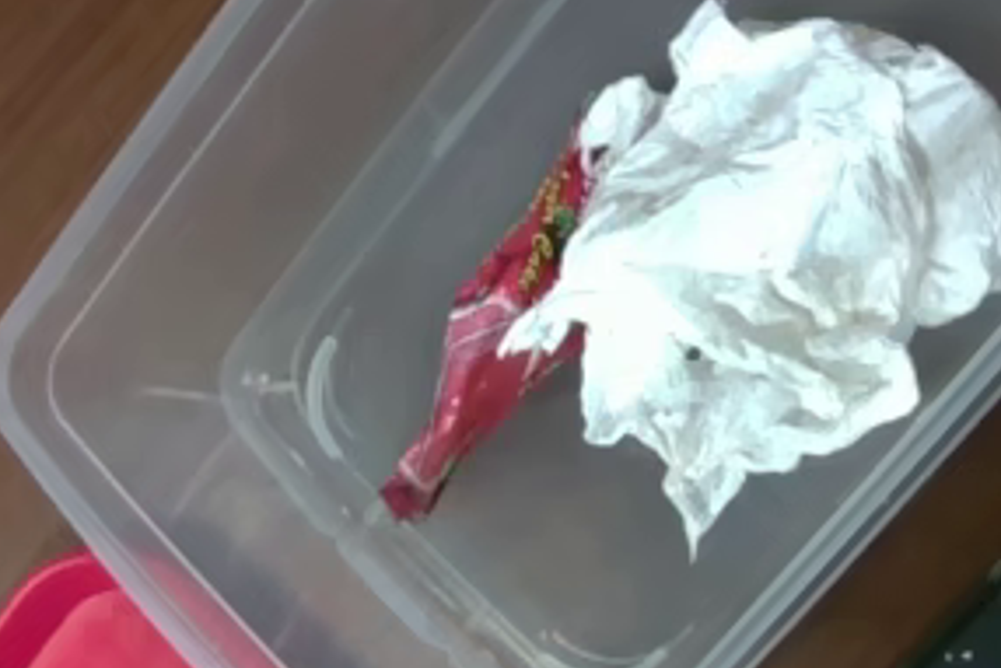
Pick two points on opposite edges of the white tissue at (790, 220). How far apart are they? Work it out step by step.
Real span ~ 13.1 cm
Edge pixels: (585, 415), (953, 66)
Span in the image = sqrt((953 - 585)**2 + (415 - 66)**2) = 507 px
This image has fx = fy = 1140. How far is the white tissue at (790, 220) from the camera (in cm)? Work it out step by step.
Distance = focal length * real span / span in the image = 1140 * 13.1 / 507 = 29.5 cm
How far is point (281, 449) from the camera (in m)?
0.361
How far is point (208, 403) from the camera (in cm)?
35.9
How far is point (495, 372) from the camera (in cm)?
32.8
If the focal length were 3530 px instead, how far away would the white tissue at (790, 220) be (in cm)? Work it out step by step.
Distance = focal length * real span / span in the image = 3530 * 13.1 / 507 = 91.2 cm
